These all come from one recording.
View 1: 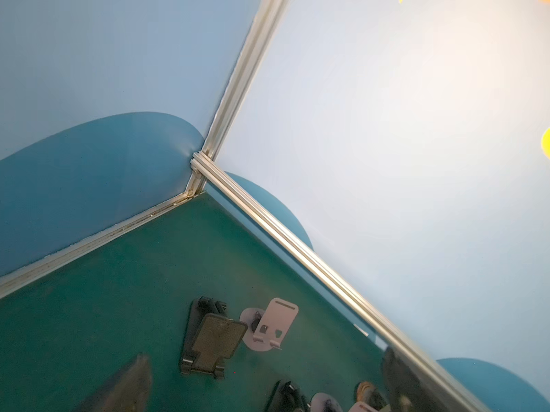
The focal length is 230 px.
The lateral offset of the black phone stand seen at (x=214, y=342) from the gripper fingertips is 7.0 cm to the left.
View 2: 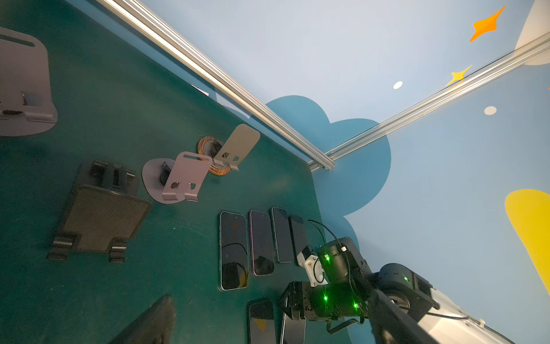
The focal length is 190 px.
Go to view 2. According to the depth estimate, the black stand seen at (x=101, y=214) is 20.5 cm from the camera.
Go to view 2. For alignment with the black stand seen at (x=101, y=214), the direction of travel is left.
